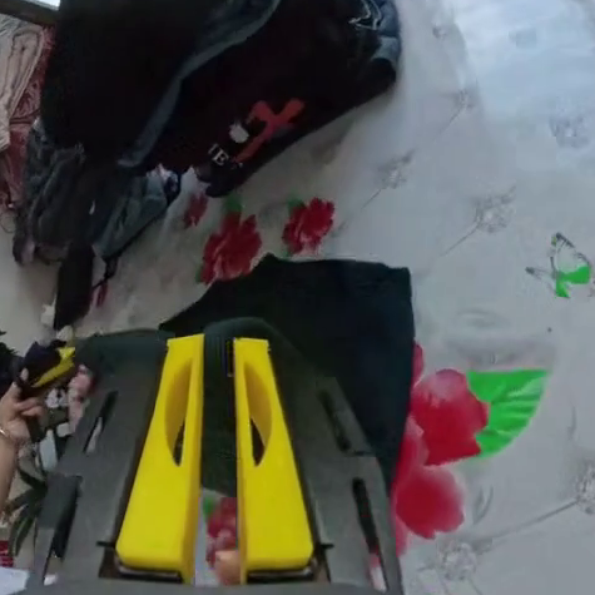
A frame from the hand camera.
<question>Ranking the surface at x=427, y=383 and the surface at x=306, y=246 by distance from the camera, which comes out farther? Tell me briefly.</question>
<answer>Probably the surface at x=306, y=246.</answer>
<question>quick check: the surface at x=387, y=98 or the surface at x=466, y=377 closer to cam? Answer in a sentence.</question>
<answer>The surface at x=466, y=377 is in front.</answer>
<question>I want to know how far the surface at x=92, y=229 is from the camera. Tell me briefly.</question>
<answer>Roughly 0.860 m from the viewpoint.</answer>
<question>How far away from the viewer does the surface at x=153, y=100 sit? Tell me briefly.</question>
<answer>Depth: 0.447 m.</answer>
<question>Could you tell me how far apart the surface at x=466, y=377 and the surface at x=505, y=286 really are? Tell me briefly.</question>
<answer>Straight line: 0.093 m.</answer>
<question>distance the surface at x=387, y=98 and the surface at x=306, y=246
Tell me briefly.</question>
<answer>Best guess: 0.255 m.</answer>
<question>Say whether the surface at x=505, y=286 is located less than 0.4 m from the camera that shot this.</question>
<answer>yes</answer>
